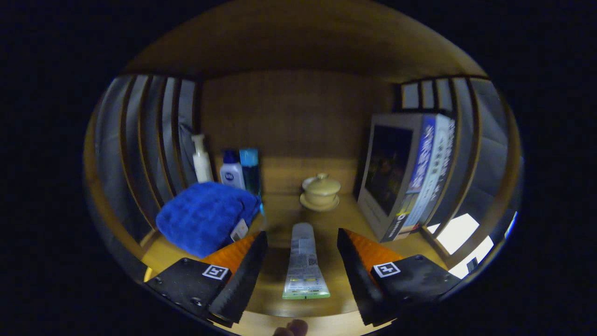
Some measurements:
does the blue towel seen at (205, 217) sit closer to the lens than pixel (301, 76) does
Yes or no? Yes
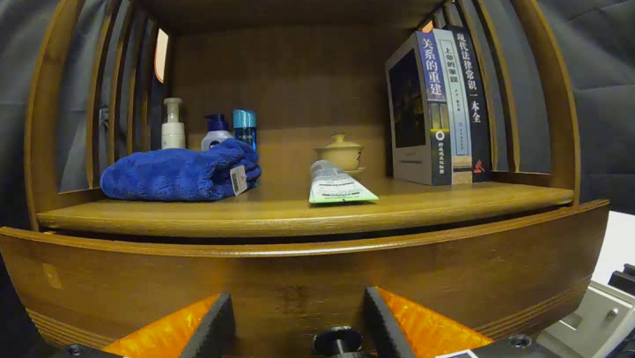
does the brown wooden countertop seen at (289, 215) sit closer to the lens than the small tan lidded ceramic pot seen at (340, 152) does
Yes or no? Yes
